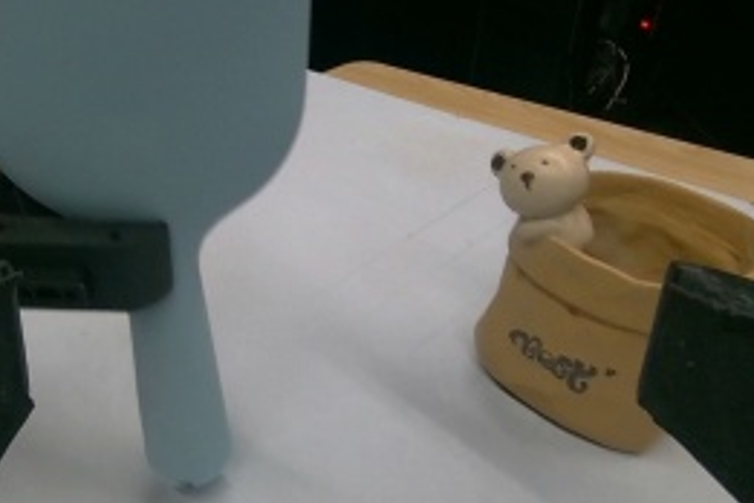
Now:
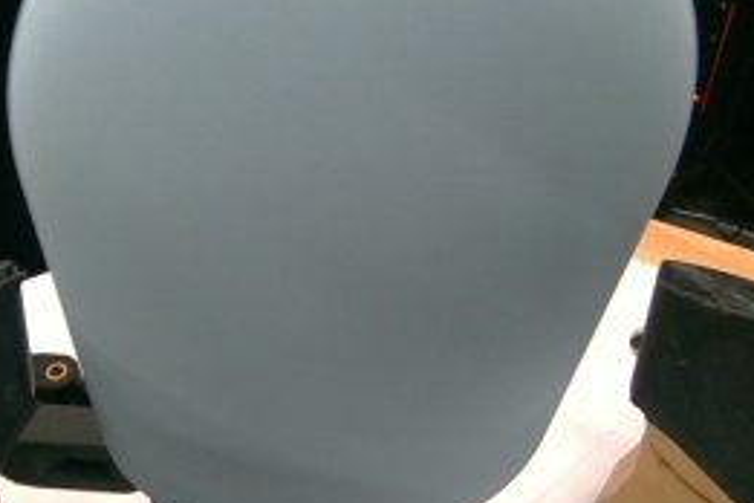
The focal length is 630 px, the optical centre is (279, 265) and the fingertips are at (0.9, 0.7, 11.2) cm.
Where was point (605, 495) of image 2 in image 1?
[479, 319]
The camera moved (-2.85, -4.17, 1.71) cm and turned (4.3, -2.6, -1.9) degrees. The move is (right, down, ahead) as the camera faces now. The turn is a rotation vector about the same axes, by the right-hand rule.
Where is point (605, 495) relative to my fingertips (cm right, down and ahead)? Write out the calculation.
Match in image 1: (479, 319)
Lens distortion: small
With the camera's turn undone = (479, 319) rotated by (-4.3, 2.6, 1.9) degrees = (510, 376)
Disparity in y = 376 - 495 = -119 px
Pixels from centre = 376 - 265 = 111 px
Depth = (focal length × move down - pixels from centre × move ahead) / disparity = (630 × (-4.17) - 111 × 1.71) / (-119) = (-2627.1 - 189.81) / (-119) = -2816.91 / (-119) = 23.7 cm
Right of the camera ≈ 12.4 cm
Down from the camera ≈ 8.8 cm
Offset = (right, down, depth) - fingertips = (12.4, 8.8, 23.7) - (0.9, 0.7, 11.2) = (11.5, 8.1, 12.5) cm
Between the fingers? no
